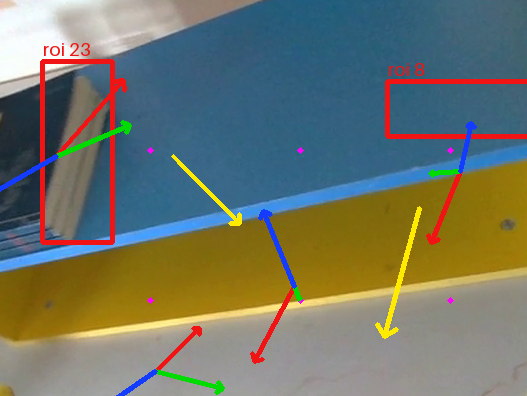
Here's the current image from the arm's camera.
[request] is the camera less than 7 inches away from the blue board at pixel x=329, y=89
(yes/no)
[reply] no
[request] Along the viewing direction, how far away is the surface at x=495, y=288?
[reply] approx. 13.7 inches
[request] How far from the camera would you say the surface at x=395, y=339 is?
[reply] approx. 14.0 inches
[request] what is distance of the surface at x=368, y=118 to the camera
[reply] approx. 11.3 inches
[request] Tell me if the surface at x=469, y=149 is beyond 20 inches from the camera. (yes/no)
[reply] no
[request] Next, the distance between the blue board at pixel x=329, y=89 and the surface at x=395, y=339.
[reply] approx. 7.1 inches
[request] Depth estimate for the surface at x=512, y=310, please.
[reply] approx. 13.2 inches
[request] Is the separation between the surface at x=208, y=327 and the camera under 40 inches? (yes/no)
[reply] yes
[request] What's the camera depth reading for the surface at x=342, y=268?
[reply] approx. 15.6 inches
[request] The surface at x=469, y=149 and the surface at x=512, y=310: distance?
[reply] approx. 5.7 inches
